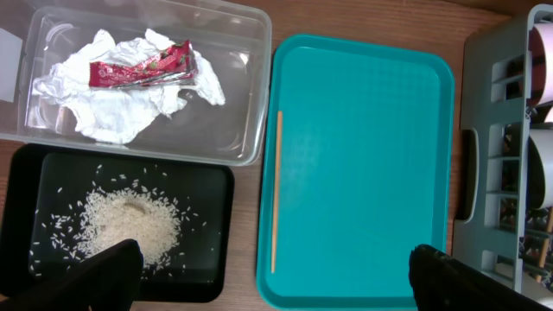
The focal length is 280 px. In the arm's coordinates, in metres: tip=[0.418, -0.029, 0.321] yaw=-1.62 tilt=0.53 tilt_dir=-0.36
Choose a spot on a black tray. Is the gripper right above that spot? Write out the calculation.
Black tray: pixel (48, 168)
Going straight down, the gripper lands at: (237, 189)
Error right in the picture ≈ -0.255 m
Error up in the picture ≈ 0.028 m
Picture right, in the arm's axes = (cos(yaw), sin(yaw)) = (cos(-1.62), sin(-1.62)) = (-0.049, -0.999)
Picture up, in the arm's axes = (-sin(yaw), cos(yaw)) = (0.999, -0.049)
Move = error right * picture right + error up * picture up = -0.255 * (-0.049, -0.999) + 0.028 * (0.999, -0.049) = (0.040, 0.253) m
New position = tip + move = (0.418, -0.029) + (0.040, 0.253) = (0.458, 0.224) m
Length of the move = sqrt(0.040^2 + 0.253^2) = 0.256 m
Lined up (within 0.02 m)? 0.256 >= 0.02, so no
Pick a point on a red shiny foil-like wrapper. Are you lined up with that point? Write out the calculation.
Red shiny foil-like wrapper: pixel (169, 66)
Going straight down, the gripper lands at: (237, 189)
Error right in the picture ≈ -0.092 m
Error up in the picture ≈ 0.162 m
Picture right, in the arm's axes = (cos(yaw), sin(yaw)) = (cos(-1.62), sin(-1.62)) = (-0.049, -0.999)
Picture up, in the arm's axes = (-sin(yaw), cos(yaw)) = (0.999, -0.049)
Move = error right * picture right + error up * picture up = -0.092 * (-0.049, -0.999) + 0.162 * (0.999, -0.049) = (0.166, 0.084) m
New position = tip + move = (0.418, -0.029) + (0.166, 0.084) = (0.584, 0.055) m
Length of the move = sqrt(0.166^2 + 0.084^2) = 0.186 m
Lined up (within 0.02 m)? 0.186 >= 0.02, so no
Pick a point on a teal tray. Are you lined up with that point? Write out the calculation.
Teal tray: pixel (361, 94)
Going straight down, the gripper lands at: (237, 189)
Error right in the picture ≈ 0.195 m
Error up in the picture ≈ 0.152 m
Picture right, in the arm's axes = (cos(yaw), sin(yaw)) = (cos(-1.62), sin(-1.62)) = (-0.049, -0.999)
Picture up, in the arm's axes = (-sin(yaw), cos(yaw)) = (0.999, -0.049)
Move = error right * picture right + error up * picture up = 0.195 * (-0.049, -0.999) + 0.152 * (0.999, -0.049) = (0.142, -0.202) m
New position = tip + move = (0.418, -0.029) + (0.142, -0.202) = (0.560, -0.231) m
Length of the move = sqrt(0.142^2 + (-0.202)^2) = 0.247 m
Lined up (within 0.02 m)? 0.247 >= 0.02, so no
